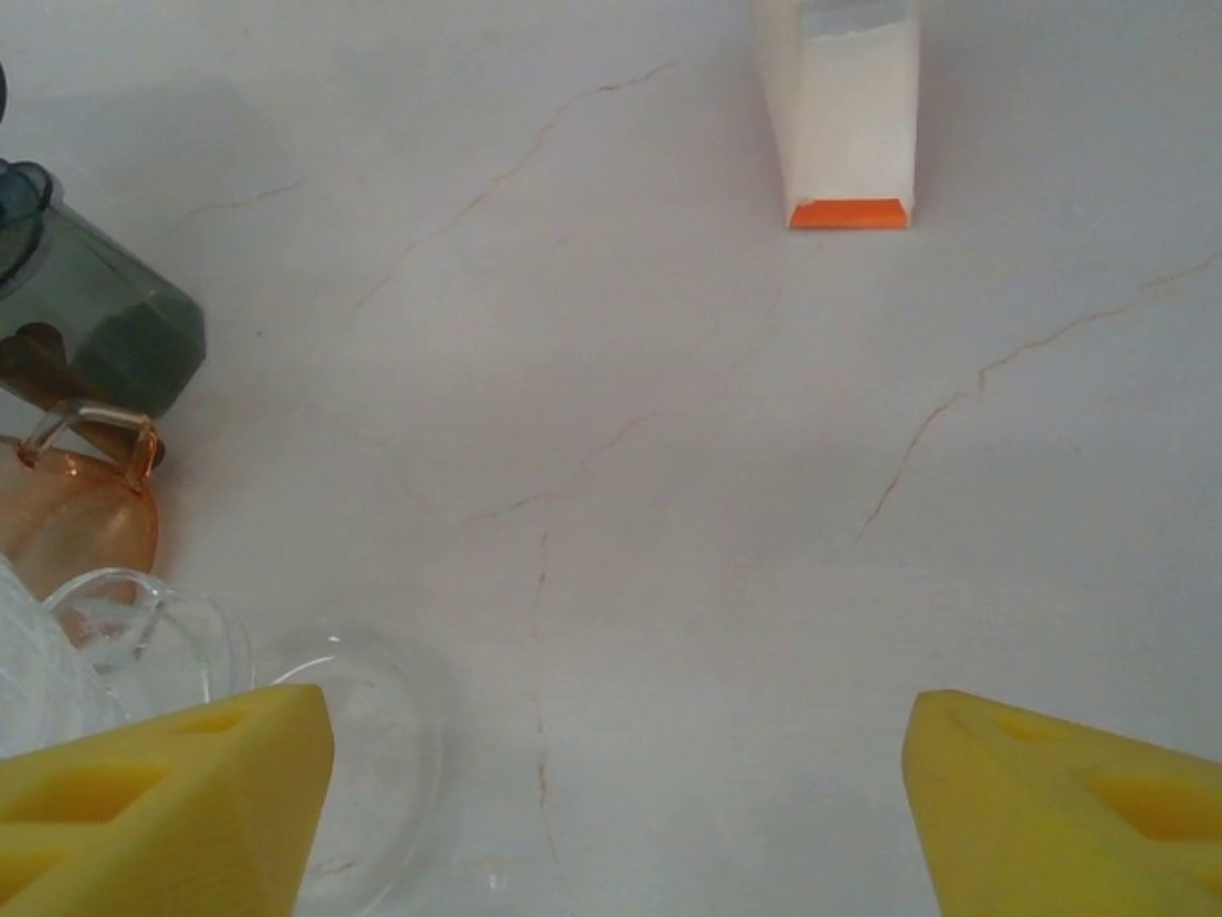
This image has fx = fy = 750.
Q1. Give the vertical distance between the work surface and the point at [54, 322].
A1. 7.4 cm

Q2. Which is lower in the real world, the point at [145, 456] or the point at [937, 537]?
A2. the point at [937, 537]

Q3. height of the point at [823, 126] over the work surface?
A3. 4.7 cm

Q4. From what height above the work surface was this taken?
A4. 28.0 cm

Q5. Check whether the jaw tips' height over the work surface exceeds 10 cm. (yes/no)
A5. yes

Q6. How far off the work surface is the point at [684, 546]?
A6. 0.0 cm

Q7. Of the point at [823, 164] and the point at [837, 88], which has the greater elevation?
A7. the point at [837, 88]

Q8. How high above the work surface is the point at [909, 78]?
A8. 6.0 cm

